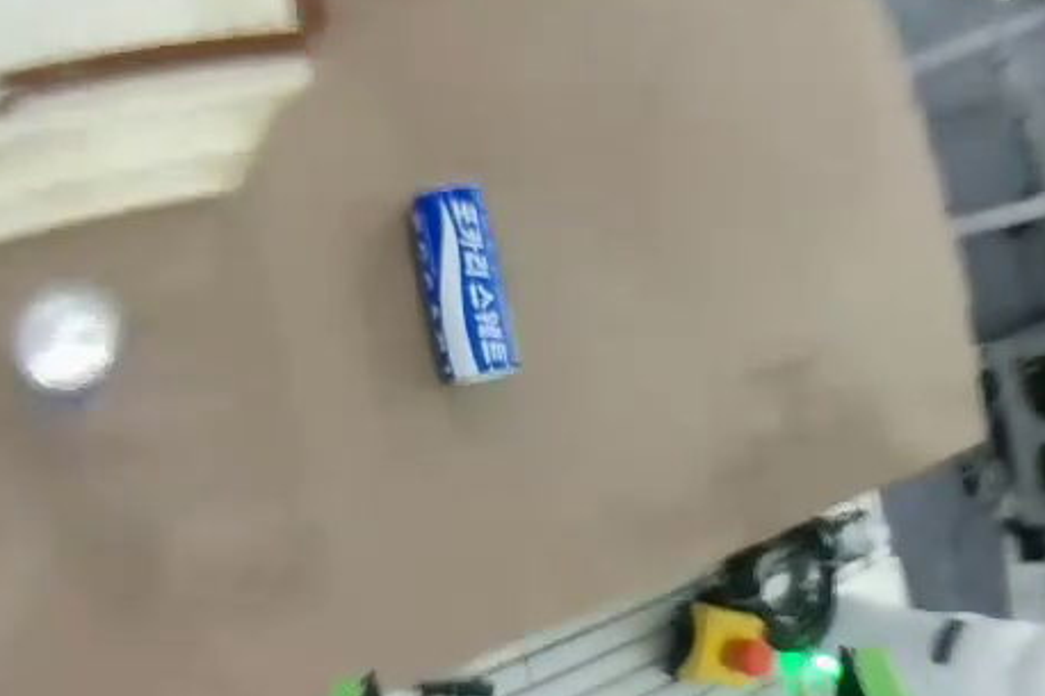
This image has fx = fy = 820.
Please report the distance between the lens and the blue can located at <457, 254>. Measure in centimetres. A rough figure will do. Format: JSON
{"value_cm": 54}
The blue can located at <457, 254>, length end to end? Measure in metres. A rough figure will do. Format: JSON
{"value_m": 0.13}
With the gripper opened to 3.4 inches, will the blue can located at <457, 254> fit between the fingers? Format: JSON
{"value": true}
